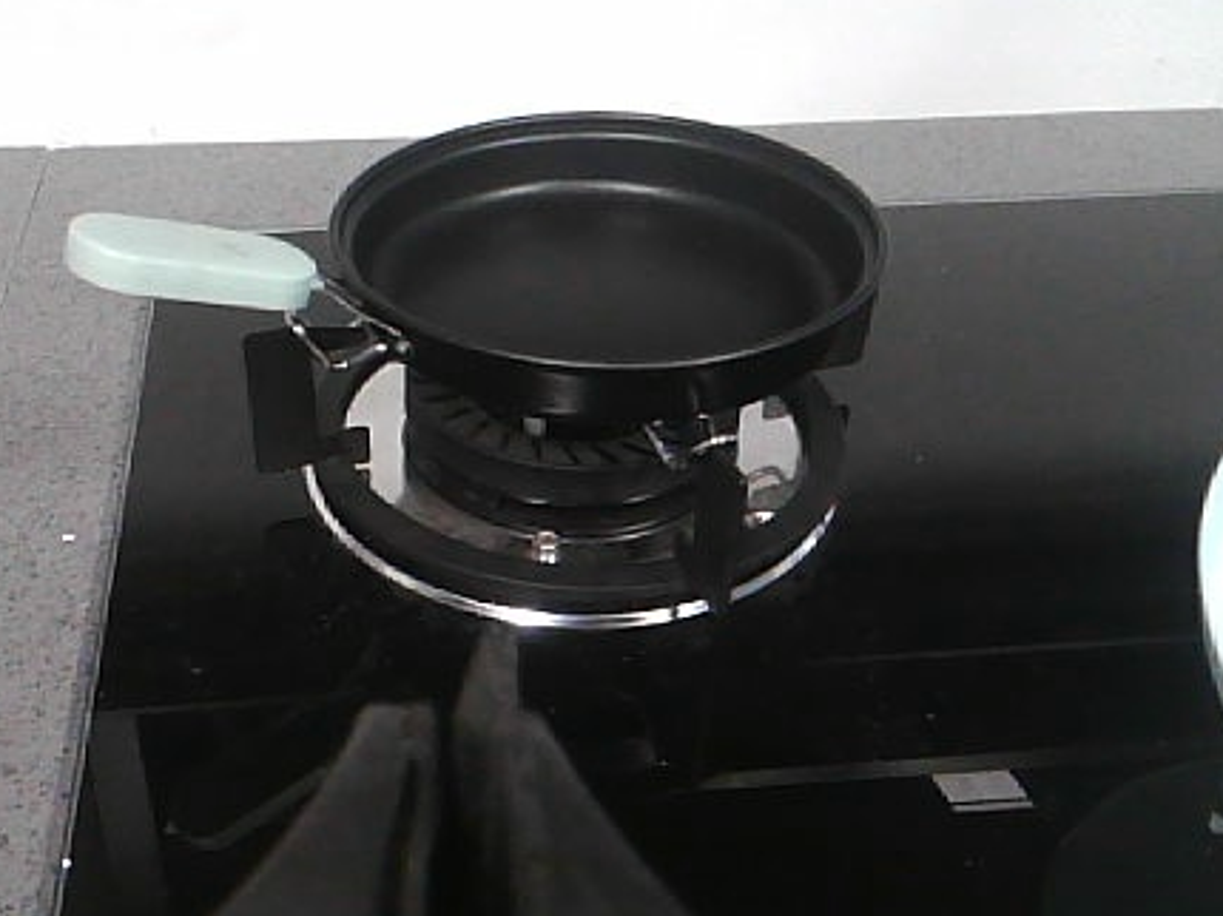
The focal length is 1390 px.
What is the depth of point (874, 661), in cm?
39.5
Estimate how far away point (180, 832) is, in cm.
34.7
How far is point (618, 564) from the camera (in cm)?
40.7
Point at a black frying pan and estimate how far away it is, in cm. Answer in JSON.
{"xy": [587, 268], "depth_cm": 46.3}
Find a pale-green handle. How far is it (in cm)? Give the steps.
Location: (152, 257)
Endpoints: (65, 247), (317, 279)
Span in pixels = √((317 - 65)² + (279 - 247)²) = 254 px
Actual span ≈ 6.3 cm
Distance = focal length · actual span / span in pixels = 1390 · 6.3 / 254 = 34.5 cm
